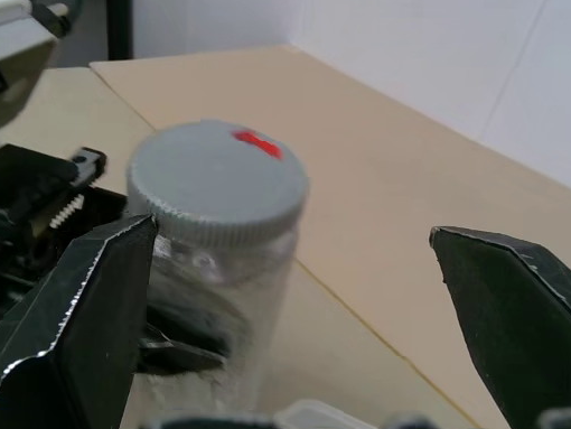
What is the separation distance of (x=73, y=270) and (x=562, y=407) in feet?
0.250

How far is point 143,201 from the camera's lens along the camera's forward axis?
0.113 meters

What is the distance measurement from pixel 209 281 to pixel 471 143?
24.44 inches

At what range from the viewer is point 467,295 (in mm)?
91

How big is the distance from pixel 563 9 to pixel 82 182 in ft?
1.905

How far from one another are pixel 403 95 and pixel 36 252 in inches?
25.41

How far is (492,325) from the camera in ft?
0.268

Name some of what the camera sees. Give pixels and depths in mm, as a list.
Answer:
- lid (215, 185): 118 mm

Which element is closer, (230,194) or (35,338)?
(35,338)

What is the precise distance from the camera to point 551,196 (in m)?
0.569

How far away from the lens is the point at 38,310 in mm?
61

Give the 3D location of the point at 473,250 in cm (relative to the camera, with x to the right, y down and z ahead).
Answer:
(3.7, 0.7, 8.8)

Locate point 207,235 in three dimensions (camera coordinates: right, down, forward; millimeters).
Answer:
(-19, 5, 110)

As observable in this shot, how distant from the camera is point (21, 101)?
0.142 meters

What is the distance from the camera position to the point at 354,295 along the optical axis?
0.362 metres

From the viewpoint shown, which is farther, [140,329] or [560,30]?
[560,30]

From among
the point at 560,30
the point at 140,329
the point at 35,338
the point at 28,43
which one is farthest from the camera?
the point at 560,30

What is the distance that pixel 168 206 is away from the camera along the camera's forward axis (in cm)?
10.9
